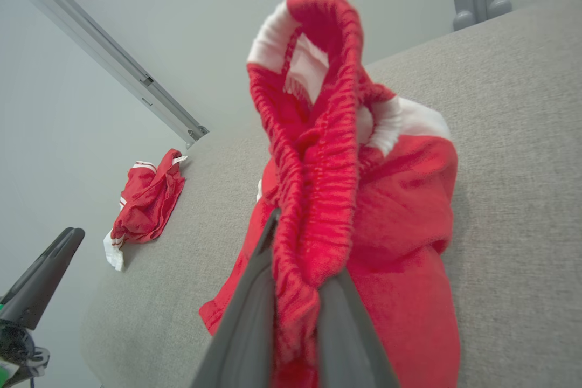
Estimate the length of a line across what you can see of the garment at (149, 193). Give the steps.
Real span ~ 25.0 cm
Opposite edges: (115, 268), (169, 150)
Span in the image = sqrt((169 - 115)**2 + (268 - 150)**2) = 130 px
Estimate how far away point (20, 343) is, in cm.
19.5
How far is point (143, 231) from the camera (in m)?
0.41
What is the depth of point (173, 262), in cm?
34.3
